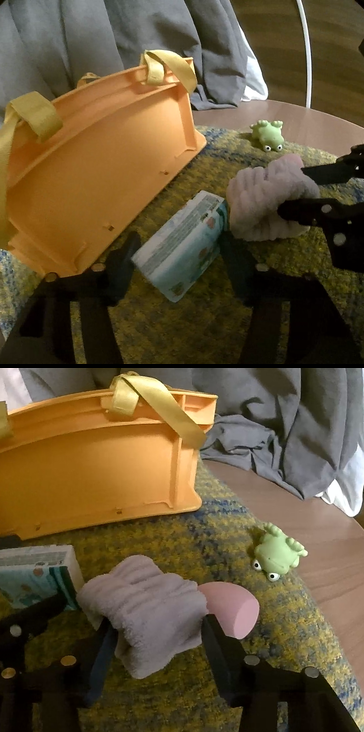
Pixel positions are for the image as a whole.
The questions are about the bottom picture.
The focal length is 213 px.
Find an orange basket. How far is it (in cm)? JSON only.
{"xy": [73, 478], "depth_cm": 18.2}
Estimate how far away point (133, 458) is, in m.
0.185
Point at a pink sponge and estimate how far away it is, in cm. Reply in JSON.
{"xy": [232, 609], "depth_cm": 13.0}
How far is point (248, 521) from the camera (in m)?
0.244
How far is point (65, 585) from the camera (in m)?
0.132
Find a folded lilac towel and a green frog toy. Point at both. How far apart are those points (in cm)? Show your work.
Folded lilac towel: at (149, 612), depth ≈ 10.5 cm
Green frog toy: at (277, 555), depth ≈ 17.4 cm
Gap across the image ≈ 11.7 cm
Depth gap = 17.4 − 10.5 = 6.9 cm
Total distance = √(gap across the image² + depth gap²) = √(11.7² + 6.9²) = 13.6 cm
